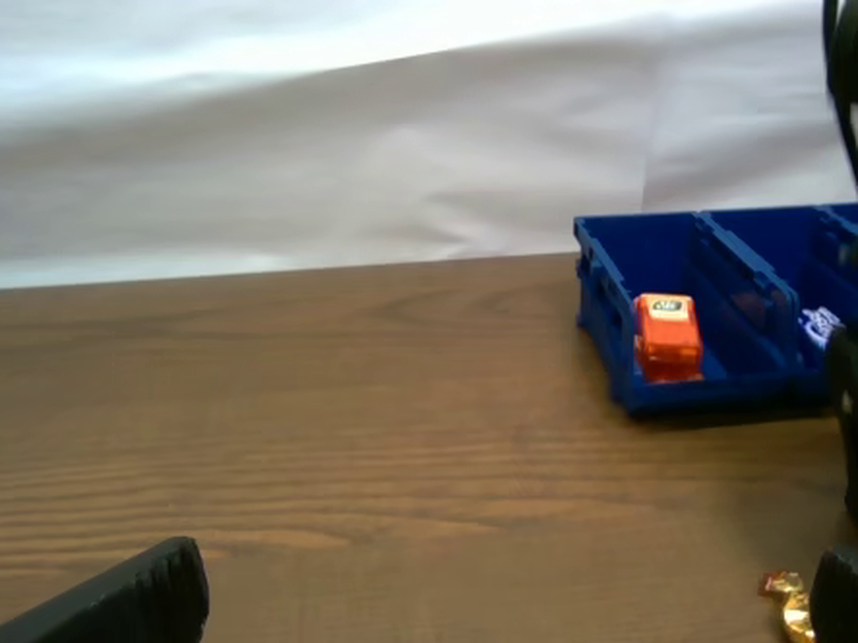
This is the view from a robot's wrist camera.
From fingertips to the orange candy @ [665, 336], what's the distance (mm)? Around 332 mm.
